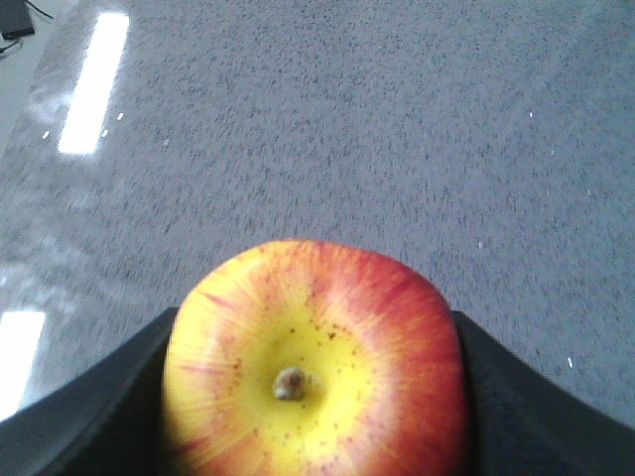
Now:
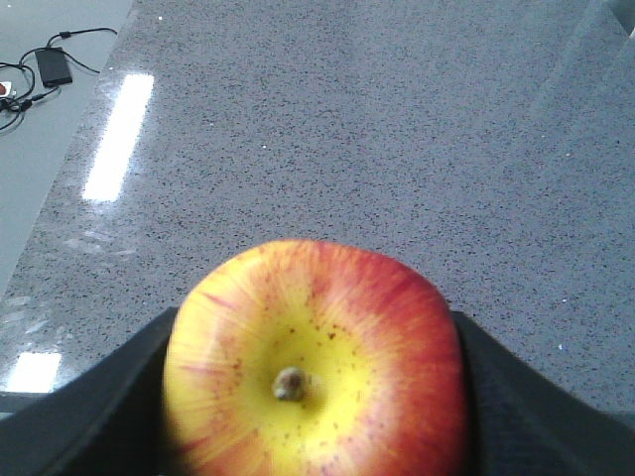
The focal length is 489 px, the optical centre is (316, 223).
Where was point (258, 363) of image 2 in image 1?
moved
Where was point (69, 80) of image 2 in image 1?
[31, 31]
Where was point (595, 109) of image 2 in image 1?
[612, 117]
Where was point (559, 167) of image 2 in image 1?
[569, 194]
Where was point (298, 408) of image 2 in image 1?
moved
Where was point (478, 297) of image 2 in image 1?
hidden
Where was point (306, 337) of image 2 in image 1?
moved
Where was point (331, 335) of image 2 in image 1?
moved
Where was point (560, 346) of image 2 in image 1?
hidden
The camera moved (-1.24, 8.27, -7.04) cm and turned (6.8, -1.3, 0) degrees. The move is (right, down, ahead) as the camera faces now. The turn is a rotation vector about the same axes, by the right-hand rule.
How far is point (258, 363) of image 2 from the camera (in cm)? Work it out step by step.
Same point in image 1: it moved, so can't triangulate
Depth: about 9.4 cm
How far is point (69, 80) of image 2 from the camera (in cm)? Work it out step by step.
Same point in image 1: (31, 31)
Lens distortion: small
With the camera's turn undone = (31, 31) rotated by (-6.8, 1.3, 0) degrees = (56, 97)
Shift in y = 97 - 80 = 17 px
Pixels from centre = 97 - 223 = -126 px
Depth = (focal length * move down - pixels from centre * move ahead) / shift = (489 * 8.27 - (-126) * (-7.04)) / 17 = (4044.03 - 887.04) / 17 = 3156.99 / 17 = 185.7 cm
